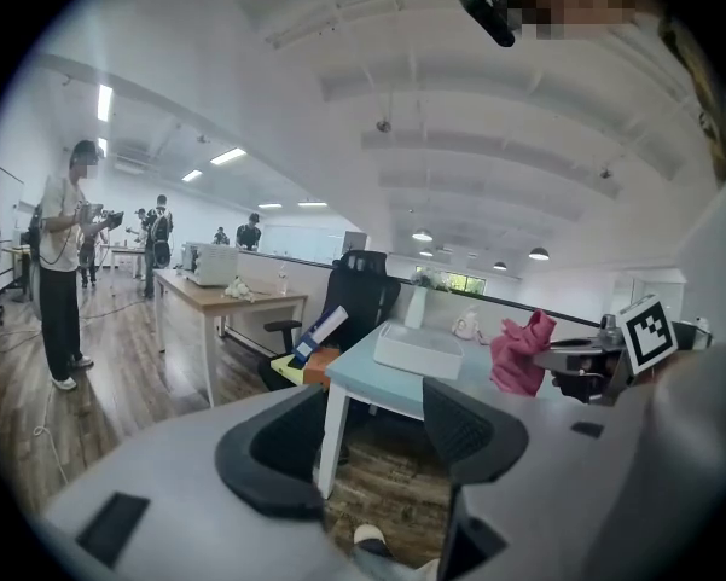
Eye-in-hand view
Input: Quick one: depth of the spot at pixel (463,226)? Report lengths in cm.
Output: 471.9 centimeters
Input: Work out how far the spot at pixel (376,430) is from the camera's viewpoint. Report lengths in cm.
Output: 104.3 centimeters
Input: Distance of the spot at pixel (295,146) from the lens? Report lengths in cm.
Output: 204.0 centimeters
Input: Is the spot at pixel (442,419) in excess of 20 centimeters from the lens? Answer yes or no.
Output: no
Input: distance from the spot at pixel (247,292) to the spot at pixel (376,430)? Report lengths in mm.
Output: 1171 millimeters
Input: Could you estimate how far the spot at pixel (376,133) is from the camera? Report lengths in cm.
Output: 282.3 centimeters
